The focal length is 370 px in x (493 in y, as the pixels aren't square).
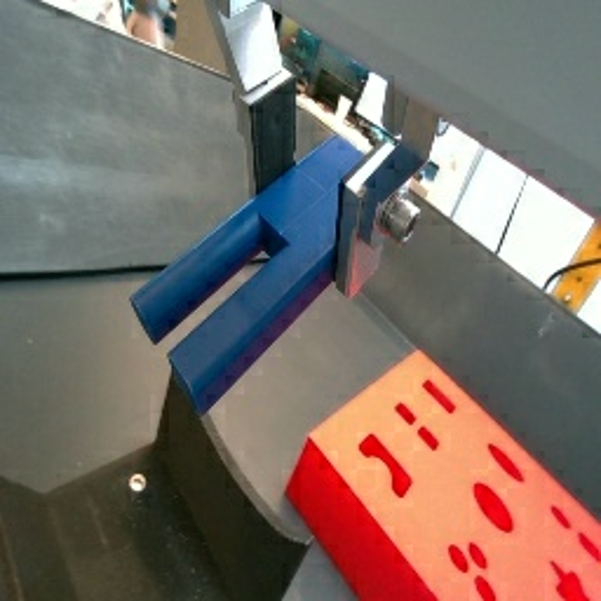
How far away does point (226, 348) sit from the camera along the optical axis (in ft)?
0.36

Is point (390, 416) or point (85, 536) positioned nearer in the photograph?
point (85, 536)

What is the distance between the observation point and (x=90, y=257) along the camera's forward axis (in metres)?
0.35

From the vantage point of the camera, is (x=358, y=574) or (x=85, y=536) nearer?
(x=85, y=536)

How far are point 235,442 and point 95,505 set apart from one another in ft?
0.36

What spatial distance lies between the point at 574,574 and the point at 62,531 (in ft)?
1.20

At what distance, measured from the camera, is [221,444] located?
0.22m

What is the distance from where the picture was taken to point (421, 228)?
1.882 ft

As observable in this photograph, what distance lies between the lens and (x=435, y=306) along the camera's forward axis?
1.820ft

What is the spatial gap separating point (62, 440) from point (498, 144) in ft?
0.90

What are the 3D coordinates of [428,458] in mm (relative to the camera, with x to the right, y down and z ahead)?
(113, 100, 305)

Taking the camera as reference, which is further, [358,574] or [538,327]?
[538,327]

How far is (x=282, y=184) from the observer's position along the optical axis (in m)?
0.14

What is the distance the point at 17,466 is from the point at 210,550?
122mm

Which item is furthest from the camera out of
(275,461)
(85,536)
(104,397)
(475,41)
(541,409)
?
(541,409)

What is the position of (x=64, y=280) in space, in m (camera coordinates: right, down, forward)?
(-0.214, -0.014, 0.339)

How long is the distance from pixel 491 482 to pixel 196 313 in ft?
1.02

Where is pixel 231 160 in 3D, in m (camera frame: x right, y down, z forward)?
(-0.088, -0.148, 0.517)

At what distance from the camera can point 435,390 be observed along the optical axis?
1.312 feet

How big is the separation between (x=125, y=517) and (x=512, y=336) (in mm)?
493

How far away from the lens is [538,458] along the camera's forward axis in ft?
1.55

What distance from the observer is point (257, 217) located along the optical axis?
0.448 ft

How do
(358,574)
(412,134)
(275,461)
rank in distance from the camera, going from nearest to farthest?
(412,134)
(358,574)
(275,461)
